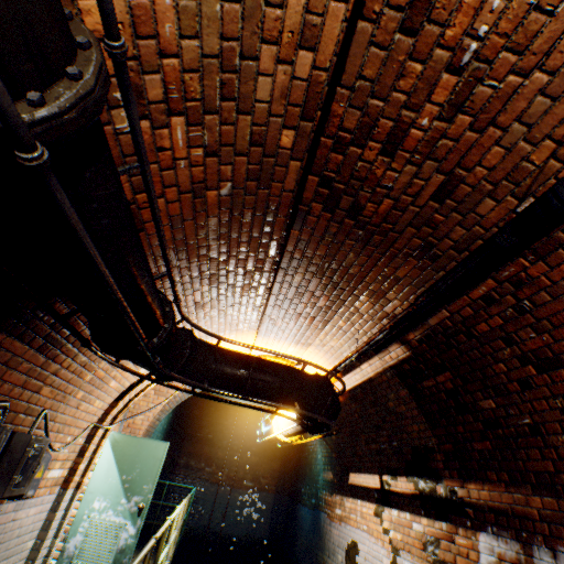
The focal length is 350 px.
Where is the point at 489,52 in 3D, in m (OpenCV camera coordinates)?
(0.91, -1.00, 1.53)

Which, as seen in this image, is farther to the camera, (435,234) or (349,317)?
(349,317)

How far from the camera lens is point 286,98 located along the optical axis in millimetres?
2008

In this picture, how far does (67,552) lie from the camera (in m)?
5.49

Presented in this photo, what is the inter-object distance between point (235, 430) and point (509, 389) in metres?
11.5

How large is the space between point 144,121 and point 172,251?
1.31 meters

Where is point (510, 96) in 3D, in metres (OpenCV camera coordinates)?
(1.10, -0.89, 1.66)

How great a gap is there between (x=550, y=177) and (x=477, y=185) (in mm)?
384

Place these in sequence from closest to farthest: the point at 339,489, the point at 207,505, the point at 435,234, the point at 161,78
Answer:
1. the point at 161,78
2. the point at 435,234
3. the point at 339,489
4. the point at 207,505

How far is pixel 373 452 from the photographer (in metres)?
5.84

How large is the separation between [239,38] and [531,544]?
13.8 feet

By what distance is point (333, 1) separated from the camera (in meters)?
1.59

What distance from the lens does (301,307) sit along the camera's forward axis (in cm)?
418

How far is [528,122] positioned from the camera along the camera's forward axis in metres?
1.81

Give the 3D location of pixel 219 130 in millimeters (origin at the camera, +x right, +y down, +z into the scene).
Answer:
(-358, -888, 2132)

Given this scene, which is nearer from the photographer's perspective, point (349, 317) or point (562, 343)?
point (562, 343)

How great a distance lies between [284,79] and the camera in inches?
75.2

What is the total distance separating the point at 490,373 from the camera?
3.10 meters

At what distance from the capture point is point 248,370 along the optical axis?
352 centimetres

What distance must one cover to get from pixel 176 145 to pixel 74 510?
6.40 m

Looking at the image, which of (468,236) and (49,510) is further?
(49,510)

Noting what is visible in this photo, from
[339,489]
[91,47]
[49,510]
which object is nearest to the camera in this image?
[91,47]

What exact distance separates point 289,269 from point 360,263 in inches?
28.5
